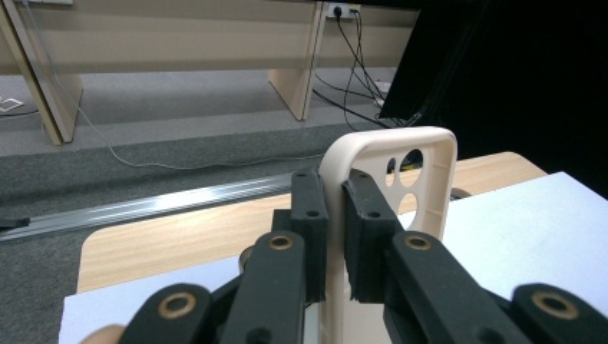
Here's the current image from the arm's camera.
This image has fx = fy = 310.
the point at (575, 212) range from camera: 508 mm
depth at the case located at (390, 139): 127 mm
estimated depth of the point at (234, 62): 1539 mm
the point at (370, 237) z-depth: 77 mm
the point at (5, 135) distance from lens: 1488 mm
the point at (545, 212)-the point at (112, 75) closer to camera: the point at (545, 212)
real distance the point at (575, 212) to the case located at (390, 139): 567 mm
